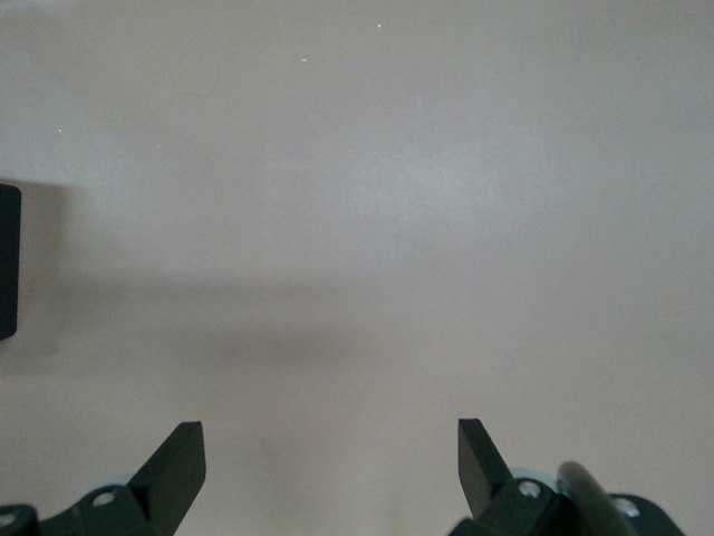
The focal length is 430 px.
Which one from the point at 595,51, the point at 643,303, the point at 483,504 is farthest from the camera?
the point at 643,303

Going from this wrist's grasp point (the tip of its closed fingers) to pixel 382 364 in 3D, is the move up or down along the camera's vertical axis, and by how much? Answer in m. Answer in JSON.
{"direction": "down", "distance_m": 0.082}

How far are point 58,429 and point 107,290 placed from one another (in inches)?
9.29

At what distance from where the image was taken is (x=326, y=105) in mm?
606

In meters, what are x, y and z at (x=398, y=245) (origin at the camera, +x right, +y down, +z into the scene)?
(0.057, -0.036, 0.628)

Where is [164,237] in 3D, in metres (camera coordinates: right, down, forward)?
(-0.285, -0.047, 0.629)

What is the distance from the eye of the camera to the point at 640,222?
0.621m

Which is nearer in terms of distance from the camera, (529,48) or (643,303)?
(529,48)

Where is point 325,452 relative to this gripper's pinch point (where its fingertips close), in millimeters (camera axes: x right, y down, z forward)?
(-43, 223, 501)

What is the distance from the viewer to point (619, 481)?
0.666 metres

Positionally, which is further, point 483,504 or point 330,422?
point 330,422

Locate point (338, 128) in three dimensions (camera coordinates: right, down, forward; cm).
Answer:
(-3.0, -19.9, 61.0)

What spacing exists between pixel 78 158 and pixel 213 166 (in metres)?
0.196

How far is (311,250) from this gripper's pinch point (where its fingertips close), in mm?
477

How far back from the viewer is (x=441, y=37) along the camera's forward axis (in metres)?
0.594

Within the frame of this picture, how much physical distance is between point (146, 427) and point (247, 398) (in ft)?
0.542

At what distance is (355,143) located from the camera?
0.612 m

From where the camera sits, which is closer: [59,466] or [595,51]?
[595,51]

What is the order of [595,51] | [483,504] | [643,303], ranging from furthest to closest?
[643,303]
[595,51]
[483,504]

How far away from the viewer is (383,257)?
0.630 meters

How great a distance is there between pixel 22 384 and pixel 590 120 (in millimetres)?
929

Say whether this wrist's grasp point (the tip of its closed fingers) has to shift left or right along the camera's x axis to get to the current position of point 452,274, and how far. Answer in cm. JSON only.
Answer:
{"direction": "right", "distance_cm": 14.6}

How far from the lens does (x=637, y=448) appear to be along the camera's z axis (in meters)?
0.660

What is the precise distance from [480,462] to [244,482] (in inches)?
25.67

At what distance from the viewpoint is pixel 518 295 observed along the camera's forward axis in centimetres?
63.5

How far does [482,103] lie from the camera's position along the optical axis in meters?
0.604

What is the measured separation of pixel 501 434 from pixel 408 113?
0.499 metres
